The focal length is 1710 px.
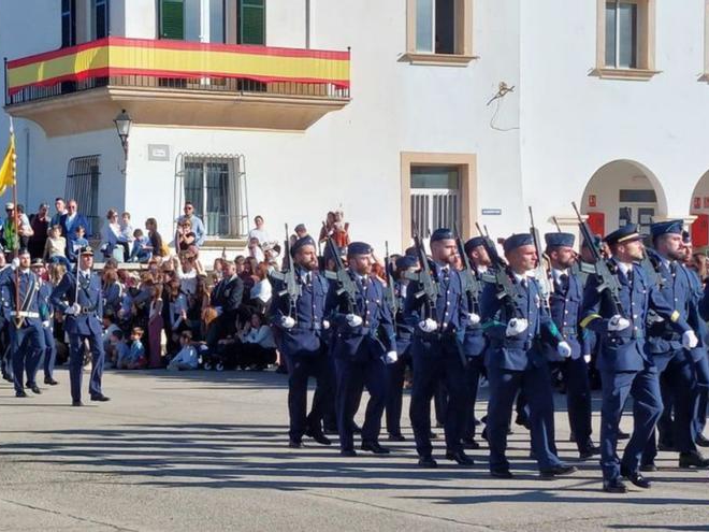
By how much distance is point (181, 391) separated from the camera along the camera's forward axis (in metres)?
21.9

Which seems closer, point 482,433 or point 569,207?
point 482,433

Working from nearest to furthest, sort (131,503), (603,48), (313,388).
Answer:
(131,503) < (313,388) < (603,48)

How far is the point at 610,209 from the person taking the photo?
35.6m

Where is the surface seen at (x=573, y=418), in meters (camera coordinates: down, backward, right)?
(1.29, -14.45, 1.84)

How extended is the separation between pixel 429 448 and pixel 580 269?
1972mm

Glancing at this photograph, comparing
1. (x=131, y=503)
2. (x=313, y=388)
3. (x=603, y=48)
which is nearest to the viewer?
(x=131, y=503)

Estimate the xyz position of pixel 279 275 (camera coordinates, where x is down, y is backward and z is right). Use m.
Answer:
(0.09, -15.84, -0.69)

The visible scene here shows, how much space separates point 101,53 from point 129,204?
2.66 metres

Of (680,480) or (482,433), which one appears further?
(482,433)

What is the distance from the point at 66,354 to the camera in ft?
92.3

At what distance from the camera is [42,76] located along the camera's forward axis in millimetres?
30996

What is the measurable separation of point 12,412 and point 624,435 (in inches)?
279

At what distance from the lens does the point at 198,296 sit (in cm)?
2687

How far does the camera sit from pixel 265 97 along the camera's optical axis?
98.3 feet

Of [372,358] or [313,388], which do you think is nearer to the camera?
[372,358]

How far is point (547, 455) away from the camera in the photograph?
42.5 ft

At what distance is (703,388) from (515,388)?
196 cm

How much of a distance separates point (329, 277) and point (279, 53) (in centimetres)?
1525

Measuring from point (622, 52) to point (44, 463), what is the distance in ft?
71.9

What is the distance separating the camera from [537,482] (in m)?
12.9

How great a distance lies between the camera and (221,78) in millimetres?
29764

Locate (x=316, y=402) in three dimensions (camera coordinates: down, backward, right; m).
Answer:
(1.27, -15.94, -0.35)
